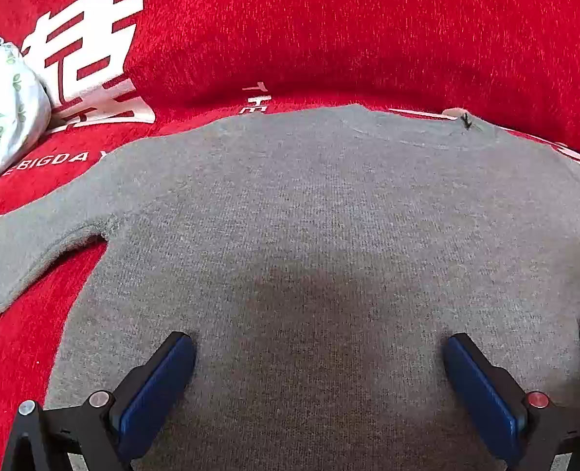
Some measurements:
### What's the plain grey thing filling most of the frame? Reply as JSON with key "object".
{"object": "long-sleeved top"}

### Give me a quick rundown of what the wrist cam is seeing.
A grey long-sleeved top is laid out on a bright red fabric with white printed characters and lettering. Two dark gripper fingers with blue inner pads reach in from the bottom corners, and part of a pale item with a green pattern shows at the left edge.

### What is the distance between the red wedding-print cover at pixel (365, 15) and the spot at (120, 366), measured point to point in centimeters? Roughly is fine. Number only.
35

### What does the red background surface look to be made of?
Soft, fuzzy fabric

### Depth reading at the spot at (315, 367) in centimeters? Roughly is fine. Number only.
10

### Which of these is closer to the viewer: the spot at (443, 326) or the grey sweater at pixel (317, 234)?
spot at (443, 326)

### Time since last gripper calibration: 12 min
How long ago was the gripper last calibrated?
The gripper was last calibrated 12 minutes ago.

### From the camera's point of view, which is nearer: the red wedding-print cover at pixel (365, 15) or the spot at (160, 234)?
spot at (160, 234)

